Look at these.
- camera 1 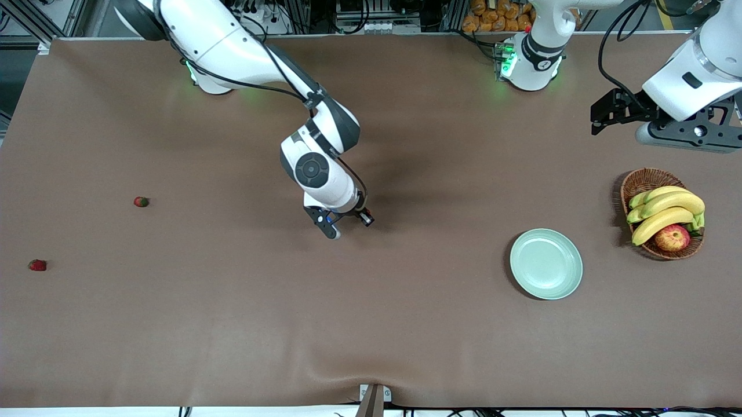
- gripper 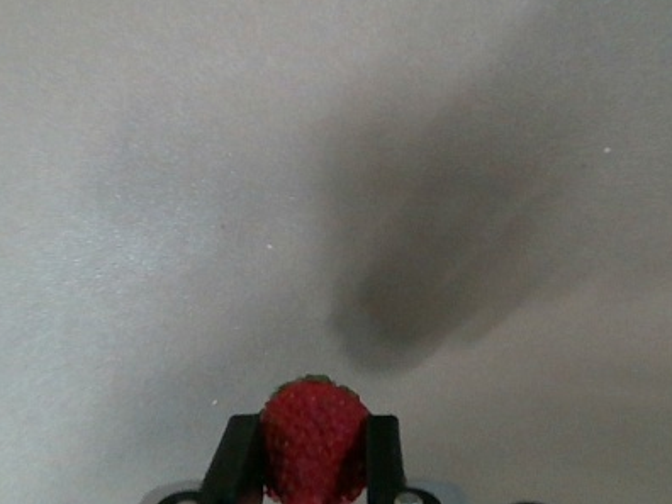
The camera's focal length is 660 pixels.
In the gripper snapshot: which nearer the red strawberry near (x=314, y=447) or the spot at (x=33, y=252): The red strawberry near (x=314, y=447).
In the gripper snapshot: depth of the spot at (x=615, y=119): 0.162 m.
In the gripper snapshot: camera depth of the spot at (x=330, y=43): 0.163 m.
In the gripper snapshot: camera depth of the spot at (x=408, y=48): 0.161 m.
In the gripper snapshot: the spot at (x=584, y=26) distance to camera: 0.154 m.
